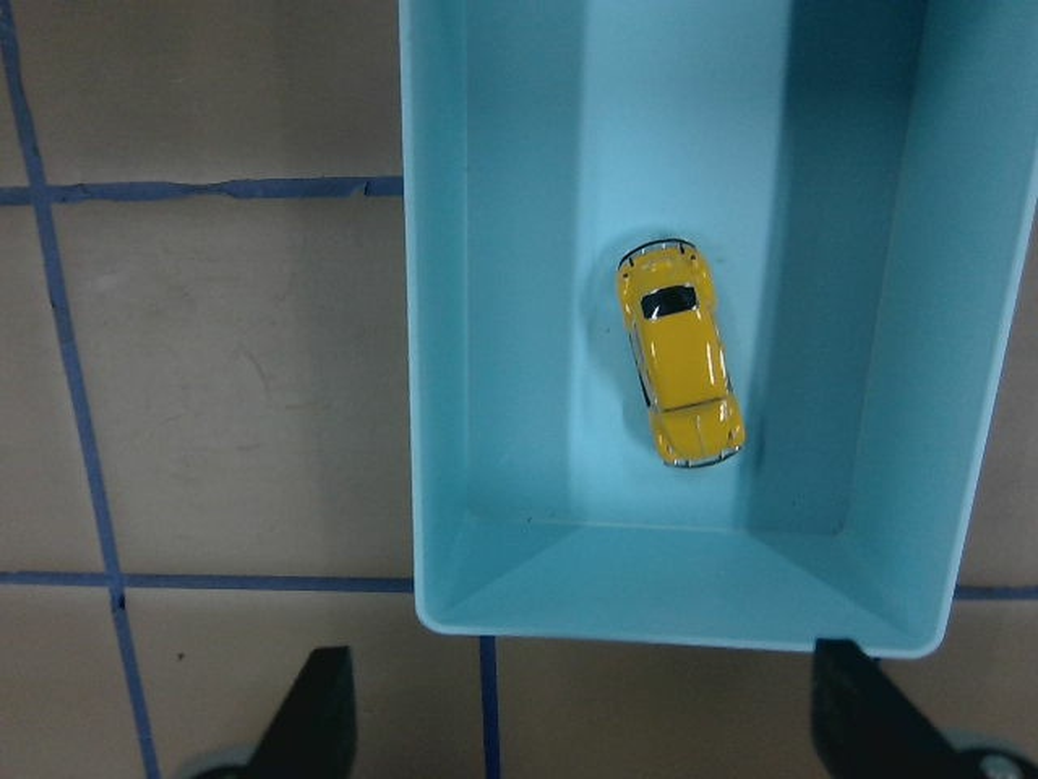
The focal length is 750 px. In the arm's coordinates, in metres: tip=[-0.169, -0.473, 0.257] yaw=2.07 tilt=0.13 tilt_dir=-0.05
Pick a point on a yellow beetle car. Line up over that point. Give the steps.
Yellow beetle car: pixel (665, 284)
Where the gripper would land: (577, 388)
Offset right in the image ~ 0.044 m
Offset up in the image ~ 0.059 m
Image right, in the arm's axes = (cos(yaw), sin(yaw)) = (cos(2.07), sin(2.07)) = (-0.479, 0.878)
Image up, in the arm's axes = (-sin(yaw), cos(yaw)) = (-0.878, -0.479)
Move = offset right * image right + offset up * image up = 0.044 * (-0.479, 0.878) + 0.059 * (-0.878, -0.479) = (-0.073, 0.010) m
Target = tip + move = (-0.169, -0.473) + (-0.073, 0.010) = (-0.242, -0.463) m
Length of the move = sqrt((-0.073)**2 + 0.010**2) = 0.074 m
Lined up already (within 0.02 m)? 0.074 >= 0.02, so no
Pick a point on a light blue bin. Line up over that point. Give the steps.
Light blue bin: pixel (837, 150)
Where the gripper would land: (577, 388)
Offset right in the image ~ 0.130 m
Offset up in the image ~ 0.123 m
Image right, in the arm's axes = (cos(yaw), sin(yaw)) = (cos(2.07), sin(2.07)) = (-0.479, 0.878)
Image up, in the arm's axes = (-sin(yaw), cos(yaw)) = (-0.878, -0.479)
Move = offset right * image right + offset up * image up = 0.130 * (-0.479, 0.878) + 0.123 * (-0.878, -0.479) = (-0.170, 0.055) m
Target = tip + move = (-0.169, -0.473) + (-0.170, 0.055) = (-0.339, -0.418) m
Length of the move = sqrt((-0.170)**2 + 0.055**2) = 0.179 m
Lined up already (within 0.02 m)? 0.179 >= 0.02, so no
